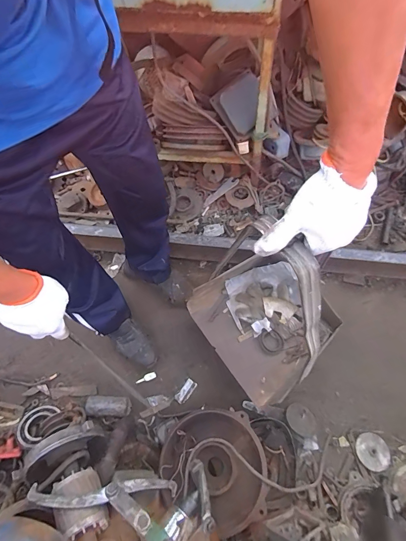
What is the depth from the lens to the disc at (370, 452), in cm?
91.5
